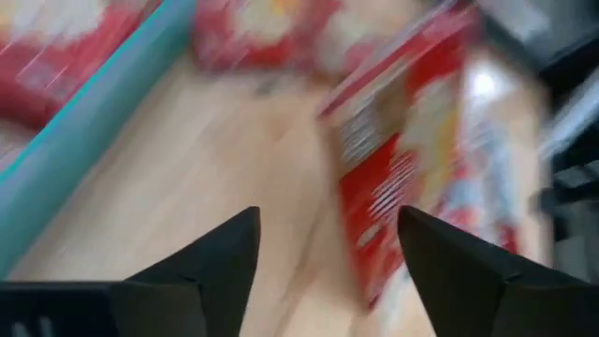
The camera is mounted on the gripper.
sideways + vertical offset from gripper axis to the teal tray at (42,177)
11.1 cm left and 1.3 cm up
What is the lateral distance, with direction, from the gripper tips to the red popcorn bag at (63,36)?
12.0 cm left
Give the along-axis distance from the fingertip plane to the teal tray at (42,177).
1.2 cm
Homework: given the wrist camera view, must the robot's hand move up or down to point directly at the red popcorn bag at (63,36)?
Up
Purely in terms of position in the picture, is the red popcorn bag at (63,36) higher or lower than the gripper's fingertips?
Higher
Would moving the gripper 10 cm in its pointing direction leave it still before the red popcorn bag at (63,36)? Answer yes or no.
No
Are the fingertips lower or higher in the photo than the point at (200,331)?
Higher
